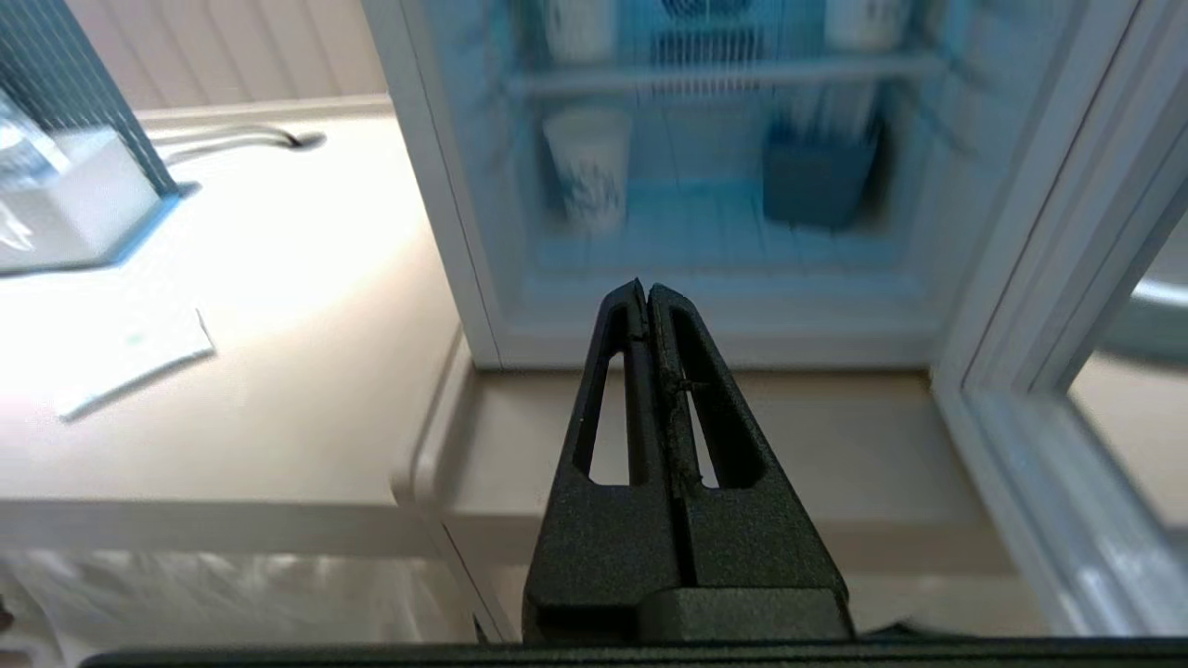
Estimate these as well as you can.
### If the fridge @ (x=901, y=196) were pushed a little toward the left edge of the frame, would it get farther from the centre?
no

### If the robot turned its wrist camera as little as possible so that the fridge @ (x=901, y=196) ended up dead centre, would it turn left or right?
right

